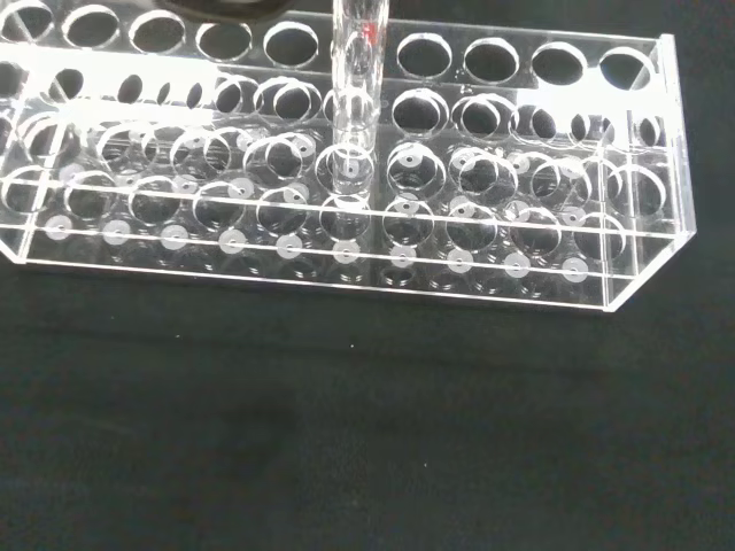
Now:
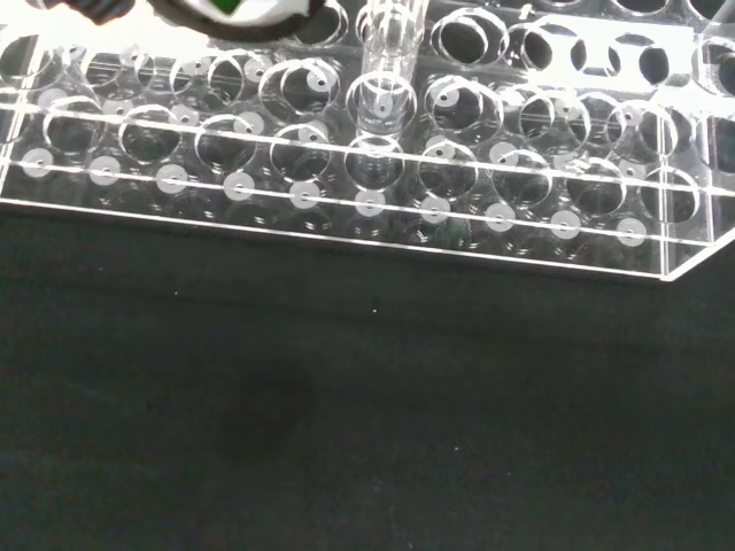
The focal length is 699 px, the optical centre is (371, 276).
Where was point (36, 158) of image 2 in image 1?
[57, 224]
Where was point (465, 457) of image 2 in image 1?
[434, 472]
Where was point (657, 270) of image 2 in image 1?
[599, 302]
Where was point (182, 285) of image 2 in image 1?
[183, 328]
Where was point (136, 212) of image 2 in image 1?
[144, 267]
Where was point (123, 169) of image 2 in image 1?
[132, 230]
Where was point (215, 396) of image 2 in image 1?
[212, 424]
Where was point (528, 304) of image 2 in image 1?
[487, 336]
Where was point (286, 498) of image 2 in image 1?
[275, 513]
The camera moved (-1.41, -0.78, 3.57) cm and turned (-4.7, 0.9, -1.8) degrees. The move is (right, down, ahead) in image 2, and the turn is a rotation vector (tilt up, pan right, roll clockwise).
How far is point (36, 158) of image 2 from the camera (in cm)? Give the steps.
Match in image 1: (57, 224)
Lens distortion: small
Without the rotation = (57, 224) rotated by (4.7, -0.9, 1.8) degrees = (43, 155)
Parallax in x = 43 - 36 = 7 px, too small to triangulate
Depth ≈ 23.2 cm
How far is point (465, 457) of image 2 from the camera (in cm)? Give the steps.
Match in image 1: (434, 472)
Lens distortion: small
Without the rotation = (434, 472) rotated by (4.7, -0.9, 1.8) degrees = (417, 413)
Parallax in x = 417 - 465 = -48 px
Pixels from centre = 417 - 371 = 46 px
Depth = (focal length * move right - pixels from centre * move ahead) / parallax = (699 * (-1.41) - 46 * 3.57) / (-48) = (-985.59 - 164.22) / (-48) = -1149.81 / (-48) = 24.0 cm
